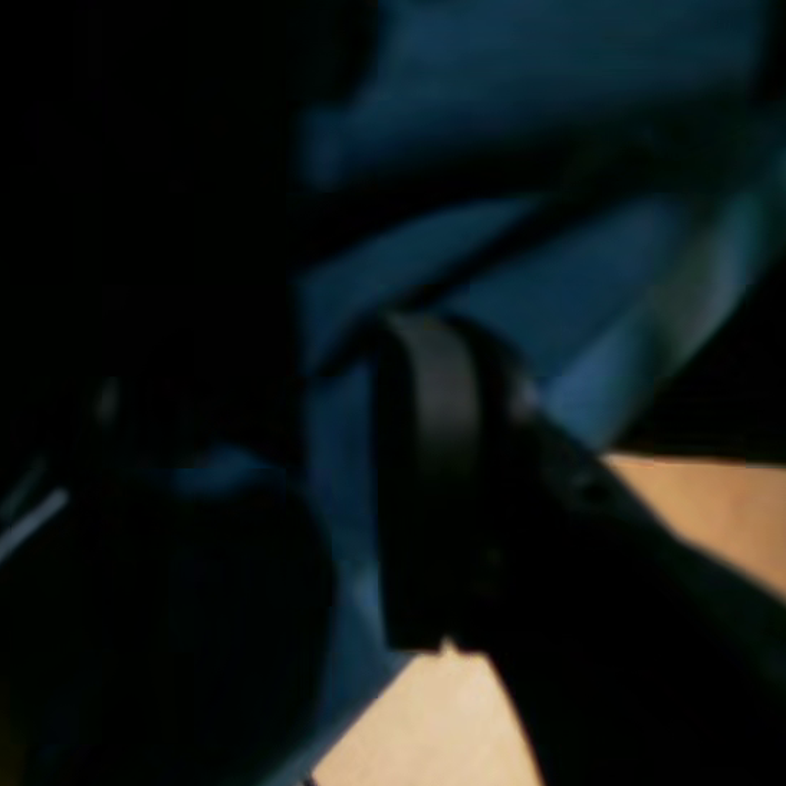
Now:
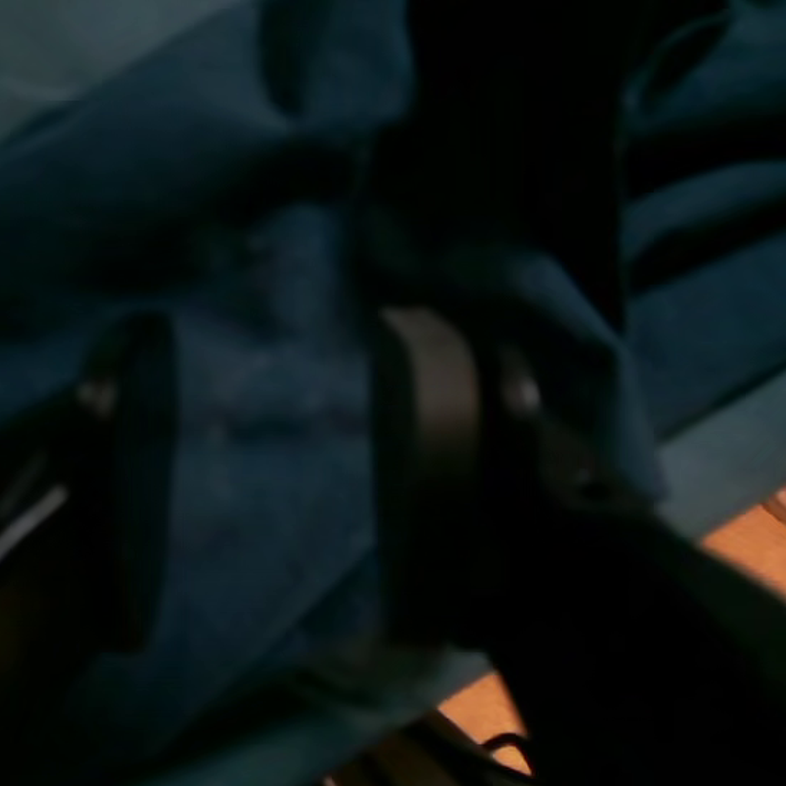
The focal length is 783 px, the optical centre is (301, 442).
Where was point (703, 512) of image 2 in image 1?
hidden
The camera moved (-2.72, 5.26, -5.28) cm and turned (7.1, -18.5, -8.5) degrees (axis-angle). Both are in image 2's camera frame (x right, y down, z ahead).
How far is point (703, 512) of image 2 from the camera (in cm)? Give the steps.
In image 1: hidden, so can't triangulate
Estimated depth ≈ 21.9 cm
